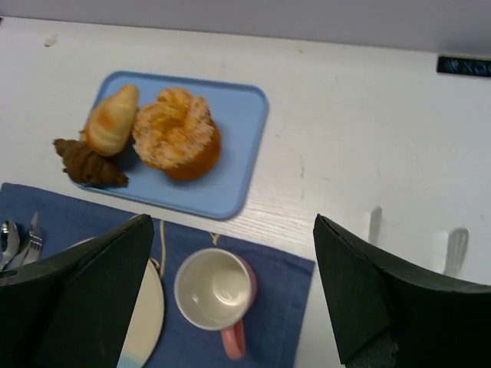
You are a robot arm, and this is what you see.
Were the photo printed and hung upside down on a wall, which of the bun at (176, 134) or the pink mug at (215, 290) would be seen nearer the floor?

the bun

Which gripper side, right or left, should face away from the bun at (176, 134) for a sideways push, as the camera sees it?

right

